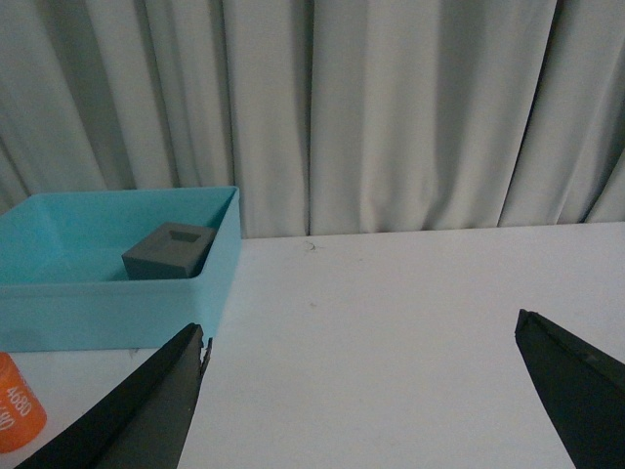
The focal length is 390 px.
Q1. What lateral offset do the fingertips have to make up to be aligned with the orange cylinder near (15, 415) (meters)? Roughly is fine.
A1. left 0.27

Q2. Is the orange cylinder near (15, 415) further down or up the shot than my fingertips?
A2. down

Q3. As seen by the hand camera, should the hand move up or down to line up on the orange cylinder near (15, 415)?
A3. down

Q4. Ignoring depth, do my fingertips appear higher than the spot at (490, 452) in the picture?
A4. yes

